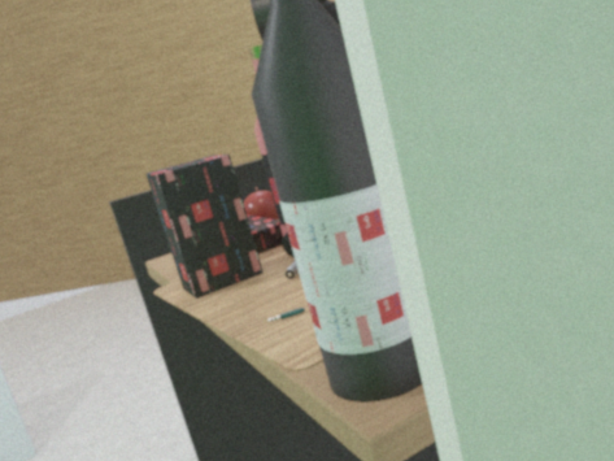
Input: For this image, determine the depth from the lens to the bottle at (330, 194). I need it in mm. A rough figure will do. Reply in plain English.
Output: The bottle at (330, 194) appears at a camera distance of 396 mm.
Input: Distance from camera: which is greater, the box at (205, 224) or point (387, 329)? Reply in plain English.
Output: Of the two, the box at (205, 224) and point (387, 329), the farther is the box at (205, 224).
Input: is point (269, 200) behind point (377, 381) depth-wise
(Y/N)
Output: Y
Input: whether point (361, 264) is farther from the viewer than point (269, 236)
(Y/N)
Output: N
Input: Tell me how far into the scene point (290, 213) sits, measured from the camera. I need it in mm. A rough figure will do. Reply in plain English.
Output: The photo places point (290, 213) at a depth of 420 mm.
